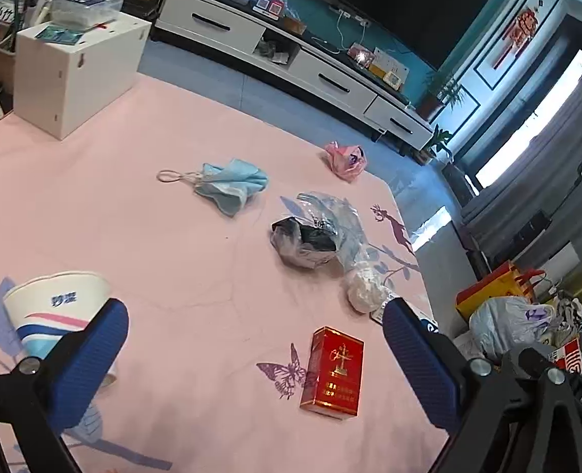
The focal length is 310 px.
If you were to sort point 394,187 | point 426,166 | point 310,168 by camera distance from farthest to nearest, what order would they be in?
point 426,166, point 394,187, point 310,168

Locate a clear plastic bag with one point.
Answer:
(344,227)

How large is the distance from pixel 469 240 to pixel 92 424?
95.85 inches

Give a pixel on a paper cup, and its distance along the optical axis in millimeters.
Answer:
(55, 316), 169 millimeters

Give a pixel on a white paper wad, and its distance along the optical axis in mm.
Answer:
(363, 288), 367 mm

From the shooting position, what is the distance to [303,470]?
0.233 metres

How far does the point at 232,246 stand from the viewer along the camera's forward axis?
348mm

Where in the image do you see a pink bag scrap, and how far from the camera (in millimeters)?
[345, 159], 555 millimeters

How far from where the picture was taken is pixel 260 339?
29.8 centimetres

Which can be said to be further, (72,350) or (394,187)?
(394,187)

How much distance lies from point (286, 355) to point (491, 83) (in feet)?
9.498

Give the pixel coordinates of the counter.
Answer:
(190, 243)

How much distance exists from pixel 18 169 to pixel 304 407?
0.388 metres

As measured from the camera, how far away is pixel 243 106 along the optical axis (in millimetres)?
1467

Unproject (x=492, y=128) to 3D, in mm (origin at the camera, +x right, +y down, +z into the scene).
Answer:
(1970, -974, 2412)

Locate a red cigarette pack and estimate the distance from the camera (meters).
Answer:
[335, 372], 0.294 meters

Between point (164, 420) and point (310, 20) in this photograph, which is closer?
point (164, 420)

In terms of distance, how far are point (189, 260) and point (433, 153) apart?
2.661 metres

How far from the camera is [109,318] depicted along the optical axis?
9.0cm

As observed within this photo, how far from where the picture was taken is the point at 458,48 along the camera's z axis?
1.857 m

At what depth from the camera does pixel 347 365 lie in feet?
1.005

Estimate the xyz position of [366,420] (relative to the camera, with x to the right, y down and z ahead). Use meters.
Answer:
(0.089, 0.207, 0.302)

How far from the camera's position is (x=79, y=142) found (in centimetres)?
30.3
